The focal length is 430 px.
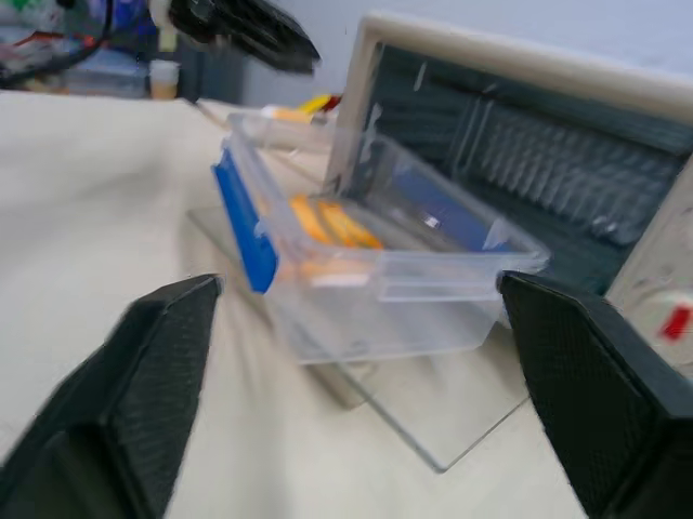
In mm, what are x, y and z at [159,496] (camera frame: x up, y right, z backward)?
(-37, -28, -66)

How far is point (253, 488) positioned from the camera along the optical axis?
0.18m

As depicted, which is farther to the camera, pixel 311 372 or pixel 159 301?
pixel 311 372

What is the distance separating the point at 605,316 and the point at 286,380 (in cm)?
19.8

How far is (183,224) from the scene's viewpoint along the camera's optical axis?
379mm

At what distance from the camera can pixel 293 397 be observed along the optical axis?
0.23 metres

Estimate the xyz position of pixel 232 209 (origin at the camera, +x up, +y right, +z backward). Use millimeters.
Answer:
(29, -64, -253)

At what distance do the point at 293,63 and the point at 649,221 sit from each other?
24.2 cm

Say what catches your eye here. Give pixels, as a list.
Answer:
- container (368, 248)

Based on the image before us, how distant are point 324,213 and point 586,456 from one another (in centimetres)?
30.0

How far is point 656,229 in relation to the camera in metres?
0.23

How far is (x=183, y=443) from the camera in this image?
7.5 cm

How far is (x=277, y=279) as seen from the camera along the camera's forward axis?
0.20m

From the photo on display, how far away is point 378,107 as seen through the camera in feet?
1.27

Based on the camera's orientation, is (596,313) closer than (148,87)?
Yes

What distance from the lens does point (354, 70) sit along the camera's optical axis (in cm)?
36.9

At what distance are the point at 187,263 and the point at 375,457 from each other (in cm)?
20.4
